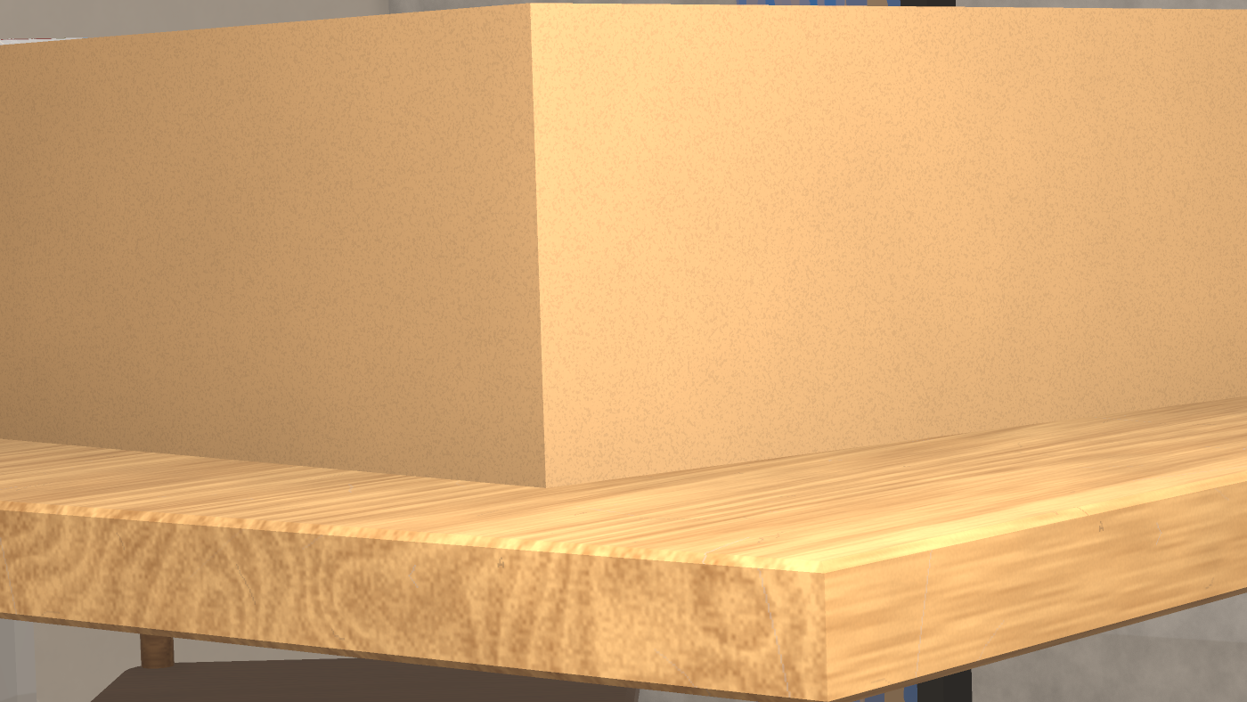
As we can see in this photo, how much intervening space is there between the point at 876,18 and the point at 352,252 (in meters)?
0.16

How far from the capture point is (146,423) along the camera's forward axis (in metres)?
0.91

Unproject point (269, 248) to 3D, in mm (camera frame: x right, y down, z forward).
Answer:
(-97, -28, 859)

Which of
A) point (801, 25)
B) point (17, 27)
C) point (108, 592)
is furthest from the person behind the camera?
point (17, 27)

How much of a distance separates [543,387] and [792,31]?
127 mm

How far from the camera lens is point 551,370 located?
78.2 cm

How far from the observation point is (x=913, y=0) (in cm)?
404.6

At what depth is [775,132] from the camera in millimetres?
834

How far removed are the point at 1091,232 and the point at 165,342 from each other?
27.2 cm

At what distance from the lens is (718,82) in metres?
0.82

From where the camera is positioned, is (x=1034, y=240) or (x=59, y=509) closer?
(x=59, y=509)

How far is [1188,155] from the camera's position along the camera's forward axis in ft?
3.14

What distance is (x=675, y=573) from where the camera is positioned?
0.65 metres

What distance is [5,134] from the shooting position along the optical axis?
37.49 inches

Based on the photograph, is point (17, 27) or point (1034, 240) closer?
point (1034, 240)

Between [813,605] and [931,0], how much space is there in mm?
3465

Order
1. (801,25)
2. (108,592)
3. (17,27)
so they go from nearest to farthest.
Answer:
(108,592) < (801,25) < (17,27)

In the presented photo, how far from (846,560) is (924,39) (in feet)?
0.89

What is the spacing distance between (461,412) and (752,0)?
1.95 meters

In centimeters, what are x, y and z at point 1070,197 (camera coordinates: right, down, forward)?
(13.0, -4.5, 91.9)

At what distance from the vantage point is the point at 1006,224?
35.42 inches

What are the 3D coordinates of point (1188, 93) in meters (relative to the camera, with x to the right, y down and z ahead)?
(0.172, -0.078, 0.956)
